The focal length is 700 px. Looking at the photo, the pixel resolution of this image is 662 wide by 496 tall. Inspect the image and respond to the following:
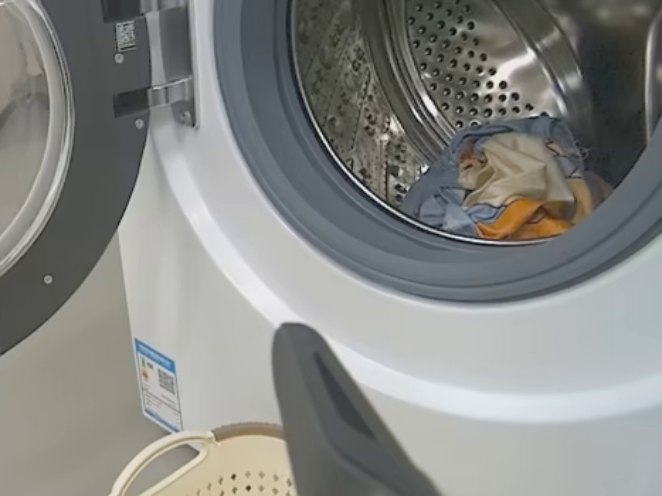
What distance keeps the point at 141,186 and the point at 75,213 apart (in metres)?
0.102

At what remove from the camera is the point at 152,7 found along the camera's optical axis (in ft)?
1.624

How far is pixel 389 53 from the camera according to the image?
0.714m

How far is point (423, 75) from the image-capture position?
719mm

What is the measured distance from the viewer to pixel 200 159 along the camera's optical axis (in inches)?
22.25

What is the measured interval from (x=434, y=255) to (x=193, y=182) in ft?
0.663

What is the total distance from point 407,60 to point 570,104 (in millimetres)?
150

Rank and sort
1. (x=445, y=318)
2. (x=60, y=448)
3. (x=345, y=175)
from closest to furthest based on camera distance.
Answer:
(x=445, y=318)
(x=345, y=175)
(x=60, y=448)

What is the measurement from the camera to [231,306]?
58.6 centimetres

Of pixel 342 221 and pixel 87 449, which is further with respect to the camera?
pixel 87 449

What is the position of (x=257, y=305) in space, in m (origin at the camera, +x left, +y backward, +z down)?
(0.058, -0.569, 0.046)

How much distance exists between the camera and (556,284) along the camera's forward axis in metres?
0.445

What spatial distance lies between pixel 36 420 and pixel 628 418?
1.977ft

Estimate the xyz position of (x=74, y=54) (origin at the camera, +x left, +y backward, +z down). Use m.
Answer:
(0.175, -0.458, -0.137)

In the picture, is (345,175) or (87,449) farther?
(87,449)

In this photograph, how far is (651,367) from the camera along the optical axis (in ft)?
1.409

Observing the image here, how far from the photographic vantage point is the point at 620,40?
711 millimetres

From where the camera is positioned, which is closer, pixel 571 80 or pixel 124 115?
pixel 124 115

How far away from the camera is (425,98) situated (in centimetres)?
71.6

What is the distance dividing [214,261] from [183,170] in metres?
0.080

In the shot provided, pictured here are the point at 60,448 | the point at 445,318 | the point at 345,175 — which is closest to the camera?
the point at 445,318

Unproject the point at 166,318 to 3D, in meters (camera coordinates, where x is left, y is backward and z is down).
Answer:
(0.152, -0.650, 0.068)

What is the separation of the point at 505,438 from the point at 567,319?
0.089 metres
